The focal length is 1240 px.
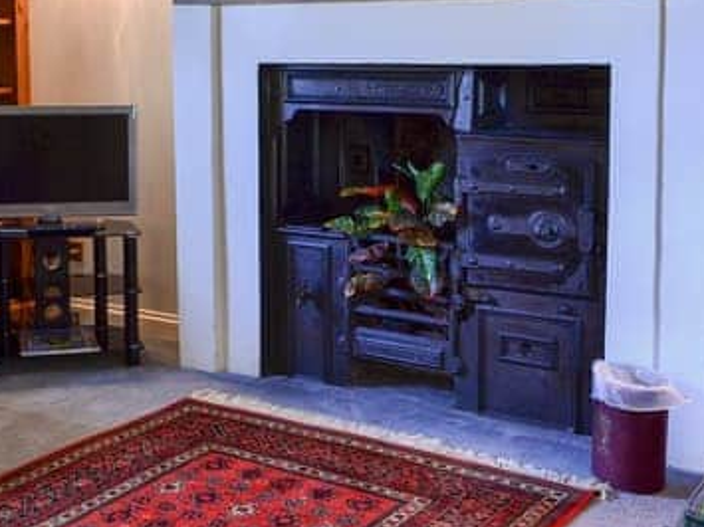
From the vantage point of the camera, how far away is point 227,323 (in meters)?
4.88

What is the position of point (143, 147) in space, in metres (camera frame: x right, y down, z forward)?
(-0.92, -0.51, 5.42)

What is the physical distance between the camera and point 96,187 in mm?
4908

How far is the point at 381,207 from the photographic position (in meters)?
4.65

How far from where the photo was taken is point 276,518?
3.44m

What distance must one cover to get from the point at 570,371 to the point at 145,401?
1.52 meters

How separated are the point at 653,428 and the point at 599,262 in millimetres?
620

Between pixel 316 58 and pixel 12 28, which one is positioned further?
pixel 12 28

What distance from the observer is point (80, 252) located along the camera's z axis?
5.45 m

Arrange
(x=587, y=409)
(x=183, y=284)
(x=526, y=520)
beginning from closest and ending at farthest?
(x=526, y=520) → (x=587, y=409) → (x=183, y=284)

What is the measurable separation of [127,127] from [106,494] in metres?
1.79

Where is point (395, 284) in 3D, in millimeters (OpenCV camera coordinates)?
(160, 76, 4601)

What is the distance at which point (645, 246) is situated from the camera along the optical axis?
389 cm

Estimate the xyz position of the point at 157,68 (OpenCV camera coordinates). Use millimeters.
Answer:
(-848, -853, 5329)

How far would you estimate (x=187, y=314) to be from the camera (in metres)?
4.93

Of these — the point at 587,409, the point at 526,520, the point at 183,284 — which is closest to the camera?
the point at 526,520

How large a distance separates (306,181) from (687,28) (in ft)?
5.52

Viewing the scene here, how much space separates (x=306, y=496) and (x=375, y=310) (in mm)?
1158

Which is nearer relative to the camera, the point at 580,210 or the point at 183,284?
the point at 580,210

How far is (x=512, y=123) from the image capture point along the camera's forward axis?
4196 mm

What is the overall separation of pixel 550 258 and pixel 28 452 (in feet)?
5.97

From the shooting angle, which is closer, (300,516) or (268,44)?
(300,516)

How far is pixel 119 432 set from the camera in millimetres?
4121
